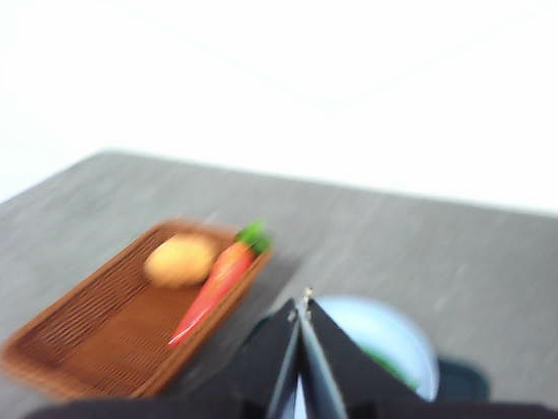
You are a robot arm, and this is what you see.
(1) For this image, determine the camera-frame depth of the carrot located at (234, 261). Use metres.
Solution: 0.563 metres
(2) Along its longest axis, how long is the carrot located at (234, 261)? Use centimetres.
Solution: 15.4 centimetres
